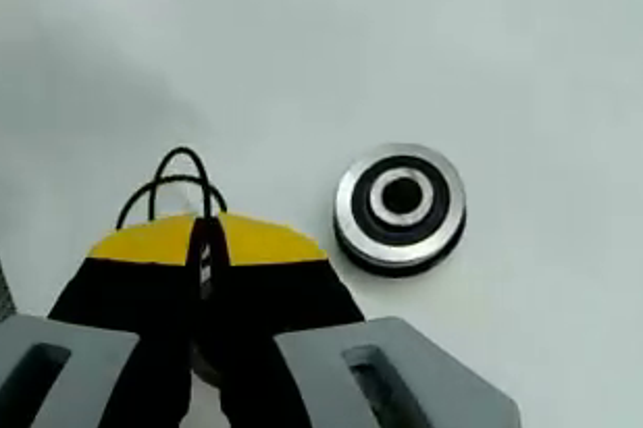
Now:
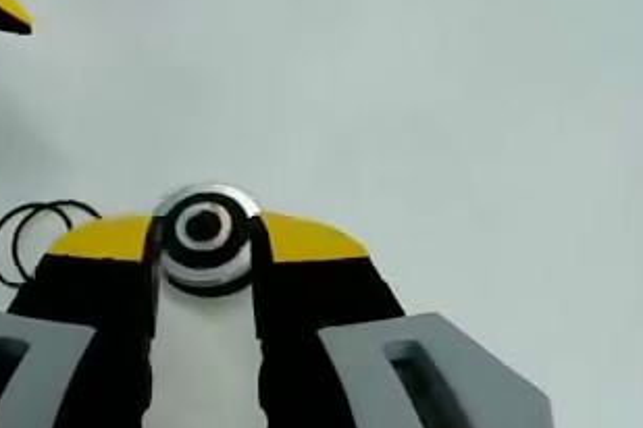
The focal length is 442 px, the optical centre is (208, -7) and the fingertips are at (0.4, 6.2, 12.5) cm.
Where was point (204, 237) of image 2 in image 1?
[405, 208]
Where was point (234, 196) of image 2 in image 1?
[429, 160]
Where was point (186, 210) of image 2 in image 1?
[380, 177]
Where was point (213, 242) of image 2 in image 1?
[414, 214]
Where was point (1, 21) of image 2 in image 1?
out of view
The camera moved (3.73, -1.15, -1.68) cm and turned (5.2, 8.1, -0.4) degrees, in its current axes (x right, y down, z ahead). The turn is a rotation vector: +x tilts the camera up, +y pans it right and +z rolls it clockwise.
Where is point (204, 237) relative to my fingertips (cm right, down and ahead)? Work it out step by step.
Match in image 1: (405, 208)
Lens distortion: too large to triangulate
Estimated depth ≈ 13.4 cm
Right of the camera ≈ -0.1 cm
Down from the camera ≈ 8.3 cm
From the fingertips = (right, down, depth) - fingertips = (-0.1, 8.3, 13.4) - (0.4, 6.2, 12.5) = (-0.5, 2.1, 0.9) cm
Between the fingers? no
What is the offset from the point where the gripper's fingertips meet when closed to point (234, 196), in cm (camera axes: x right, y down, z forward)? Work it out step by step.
Match in image 1: (429, 160)
Lens distortion: too large to triangulate
Estimated depth ≈ 14.5 cm
Right of the camera ≈ 0.9 cm
Down from the camera ≈ 7.2 cm
From the fingertips = (right, down, depth) - fingertips = (0.9, 7.2, 14.5) - (0.4, 6.2, 12.5) = (0.5, 1.0, 2.0) cm
Between the fingers? no
